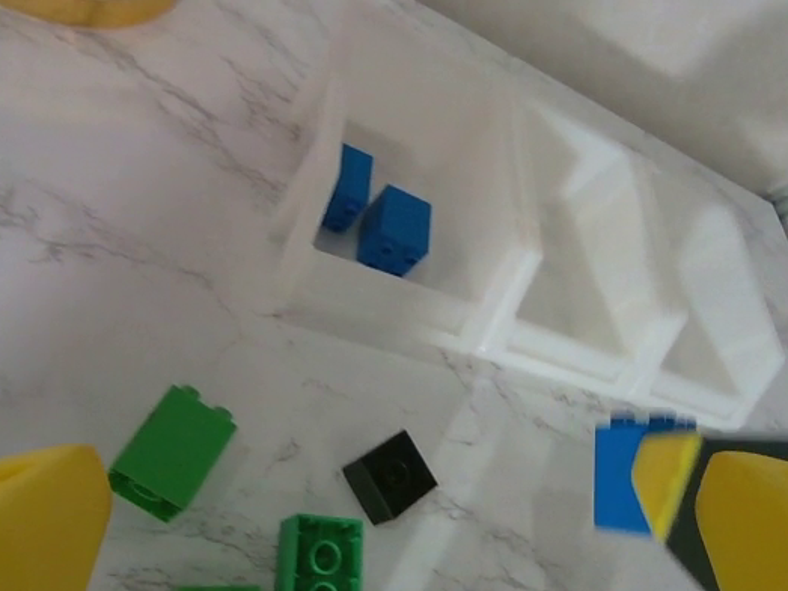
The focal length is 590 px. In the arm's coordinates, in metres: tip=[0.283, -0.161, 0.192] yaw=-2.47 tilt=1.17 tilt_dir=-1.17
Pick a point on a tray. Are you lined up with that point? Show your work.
Tray: at (520, 261)
Where the gripper would land if it went straight down: (153, 588)
Gap right in the picture ≈ 0.136 m
Gap up in the picture ≈ 0.160 m
Picture right, in the arm's axes = (cos(yaw), sin(yaw)) = (cos(-2.47), sin(-2.47)) = (-0.783, -0.622)
Picture up, in the arm's axes = (-sin(yaw), cos(yaw)) = (0.622, -0.783)
Move = gap right × picture right + gap up × picture up = 0.136 × (-0.783, -0.622) + 0.160 × (0.622, -0.783) = (-0.007, -0.210) m
Goal = tip + move = (0.283, -0.161) + (-0.007, -0.210) = (0.276, -0.371) m
Distance to move = √((-0.007)² + (-0.210)²) = 0.210 m
Lined up (within 0.02 m)? 0.210 ≥ 0.02, so no
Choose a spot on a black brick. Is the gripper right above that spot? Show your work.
Black brick: at (390, 474)
Where the gripper would land if it went straight down: (153, 588)
Gap right in the picture ≈ 0.092 m
Gap up in the picture ≈ 0.053 m
Picture right, in the arm's axes = (cos(yaw), sin(yaw)) = (cos(-2.47), sin(-2.47)) = (-0.783, -0.622)
Picture up, in the arm's axes = (-sin(yaw), cos(yaw)) = (0.622, -0.783)
Move = gap right × picture right + gap up × picture up = 0.092 × (-0.783, -0.622) + 0.053 × (0.622, -0.783) = (-0.039, -0.099) m
Goal = tip + move = (0.283, -0.161) + (-0.039, -0.099) = (0.244, -0.260) m
Distance to move = √((-0.039)² + (-0.099)²) = 0.106 m
Lined up (within 0.02 m)? 0.106 ≥ 0.02, so no
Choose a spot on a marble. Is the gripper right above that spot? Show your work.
Marble: at (97, 240)
Where the gripper would land if it went straight down: (153, 588)
Gap right in the picture ≈ -0.059 m
Gap up in the picture ≈ 0.144 m
Picture right, in the arm's axes = (cos(yaw), sin(yaw)) = (cos(-2.47), sin(-2.47)) = (-0.783, -0.622)
Picture up, in the arm's axes = (-sin(yaw), cos(yaw)) = (0.622, -0.783)
Move = gap right × picture right + gap up × picture up = -0.059 × (-0.783, -0.622) + 0.144 × (0.622, -0.783) = (0.136, -0.076) m
Goal = tip + move = (0.283, -0.161) + (0.136, -0.076) = (0.419, -0.237) m
Distance to move = √(0.136² + (-0.076)²) = 0.156 m
Lined up (within 0.02 m)? 0.156 ≥ 0.02, so no
